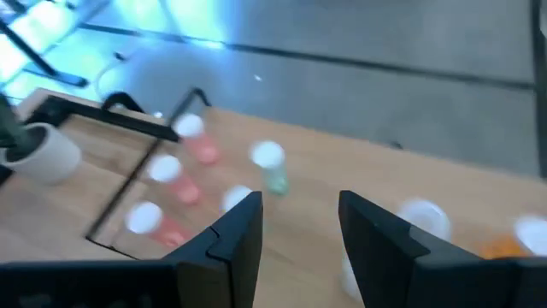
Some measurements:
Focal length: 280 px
Question: Should a hand pushing the pink bottle near (189, 123) toward the gripper rest on its left side, camera's view?
Answer: yes

Question: If the photo is rotated 90 degrees clockwise, which ends up farther left: the pink bottle near (189, 123) or the white cap near (143, 217)?
Answer: the white cap

Question: Laying a cloth over one half of the frame, left or right, which half leaves the pink bottle near (189, 123) uncovered?
Answer: right

